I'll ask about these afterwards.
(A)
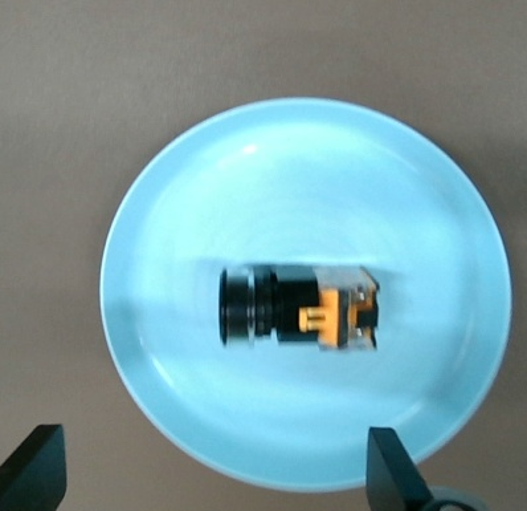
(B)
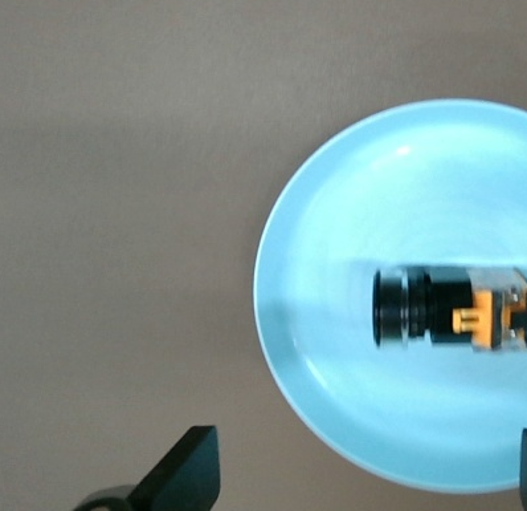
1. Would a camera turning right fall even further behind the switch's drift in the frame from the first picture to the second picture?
no
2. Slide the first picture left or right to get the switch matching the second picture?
right
